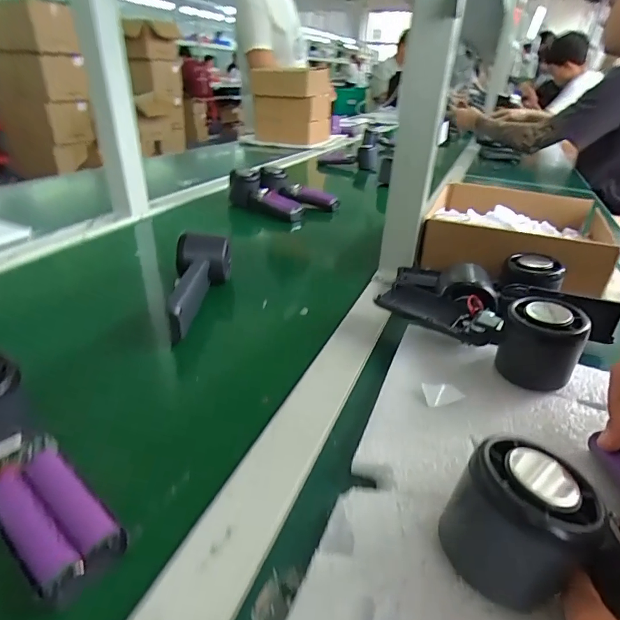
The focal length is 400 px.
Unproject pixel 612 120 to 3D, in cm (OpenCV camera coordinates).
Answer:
(82.0, -51.5, 109.5)

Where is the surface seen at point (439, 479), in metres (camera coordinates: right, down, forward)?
(0.077, 0.101, 0.241)

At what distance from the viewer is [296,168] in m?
1.089

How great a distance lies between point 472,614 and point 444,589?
1.4cm

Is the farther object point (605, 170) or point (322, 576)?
point (605, 170)

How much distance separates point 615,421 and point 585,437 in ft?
0.113

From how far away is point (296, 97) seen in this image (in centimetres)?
124.1

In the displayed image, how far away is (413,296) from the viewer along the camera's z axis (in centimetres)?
38.3

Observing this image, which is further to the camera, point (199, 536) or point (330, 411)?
point (330, 411)

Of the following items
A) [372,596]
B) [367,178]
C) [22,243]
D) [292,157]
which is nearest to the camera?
[372,596]

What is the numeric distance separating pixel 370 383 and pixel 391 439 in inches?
2.66

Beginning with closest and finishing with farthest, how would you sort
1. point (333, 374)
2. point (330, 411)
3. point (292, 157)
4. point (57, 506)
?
point (57, 506) < point (330, 411) < point (333, 374) < point (292, 157)

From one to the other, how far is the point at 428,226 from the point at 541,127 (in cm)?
99.6

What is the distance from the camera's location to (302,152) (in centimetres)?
124.2

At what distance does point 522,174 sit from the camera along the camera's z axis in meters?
1.396

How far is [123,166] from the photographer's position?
2.035 ft

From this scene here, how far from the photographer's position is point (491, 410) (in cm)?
29.1

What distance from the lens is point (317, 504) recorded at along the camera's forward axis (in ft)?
0.770

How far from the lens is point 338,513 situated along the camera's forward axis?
0.219 metres

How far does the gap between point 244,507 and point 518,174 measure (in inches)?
59.51

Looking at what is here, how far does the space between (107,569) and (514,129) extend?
1475mm

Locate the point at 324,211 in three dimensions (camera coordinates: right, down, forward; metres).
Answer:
(0.027, -0.180, 0.737)

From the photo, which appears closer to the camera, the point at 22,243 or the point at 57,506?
the point at 57,506
